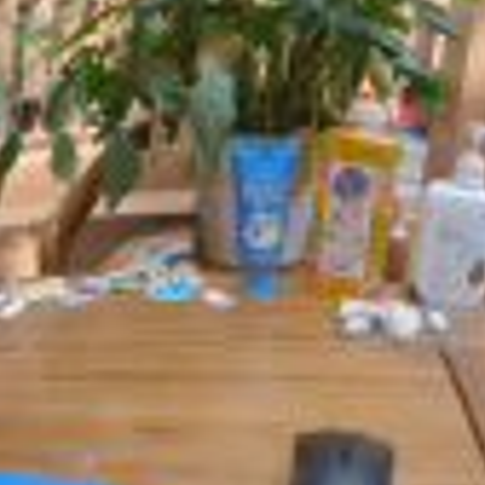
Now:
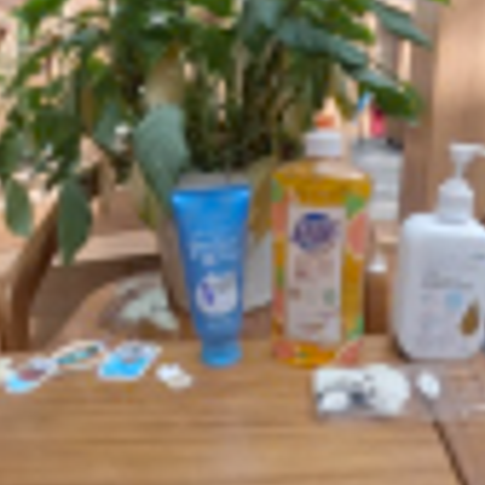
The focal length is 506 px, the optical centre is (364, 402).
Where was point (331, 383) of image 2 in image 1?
[355, 312]
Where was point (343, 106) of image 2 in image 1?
[378, 88]
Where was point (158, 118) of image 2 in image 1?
[211, 82]
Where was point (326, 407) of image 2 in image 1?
[349, 328]
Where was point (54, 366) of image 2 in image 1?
[107, 285]
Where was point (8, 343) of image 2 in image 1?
[51, 273]
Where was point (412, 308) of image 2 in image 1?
[428, 258]
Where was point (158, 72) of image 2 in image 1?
[210, 41]
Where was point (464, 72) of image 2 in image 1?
out of view
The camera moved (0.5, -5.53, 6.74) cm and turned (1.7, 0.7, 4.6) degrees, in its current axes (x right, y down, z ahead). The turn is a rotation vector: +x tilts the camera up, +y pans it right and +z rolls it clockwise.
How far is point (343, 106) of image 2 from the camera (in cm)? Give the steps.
In image 1: (378, 88)
Lens distortion: too large to triangulate
Depth: about 79.4 cm
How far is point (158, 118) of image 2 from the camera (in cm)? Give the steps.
In image 1: (211, 82)
Lens distortion: too large to triangulate
Depth: about 55.8 cm
